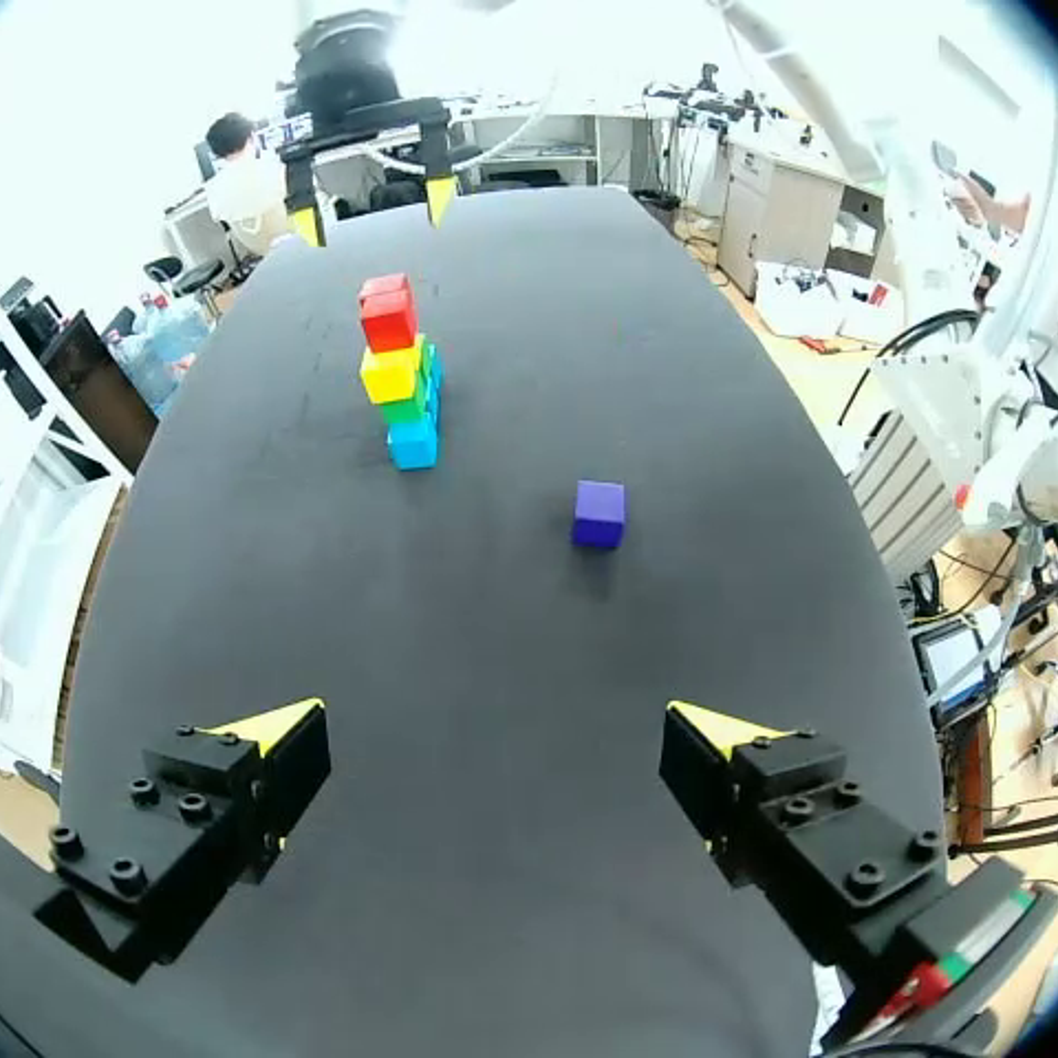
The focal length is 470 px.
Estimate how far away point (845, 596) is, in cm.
25.4
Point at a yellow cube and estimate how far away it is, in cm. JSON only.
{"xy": [391, 373], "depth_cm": 28.5}
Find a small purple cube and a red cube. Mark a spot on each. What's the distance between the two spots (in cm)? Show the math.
Small purple cube: at (600, 501), depth: about 27.9 cm
Red cube: at (386, 314), depth: about 26.3 cm
Offset across the image: about 17.8 cm
Depth offset = 27.9 - 26.3 = 1.6 cm
Distance = sqrt(offset across the image^2 + depth offset^2) = sqrt(17.8^2 + 1.6^2) = 17.9 cm
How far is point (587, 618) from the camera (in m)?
0.273
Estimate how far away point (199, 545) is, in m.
0.335
